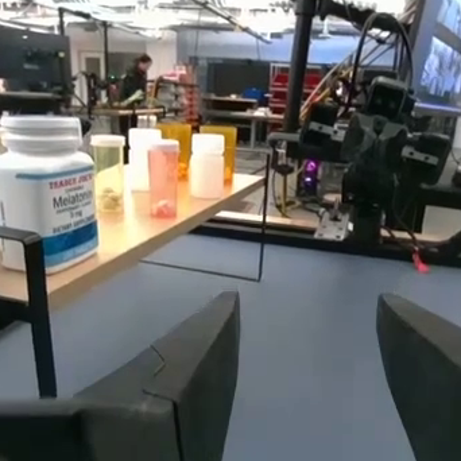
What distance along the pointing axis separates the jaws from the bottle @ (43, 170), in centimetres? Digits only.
13.7
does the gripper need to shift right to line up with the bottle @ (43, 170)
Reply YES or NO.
NO
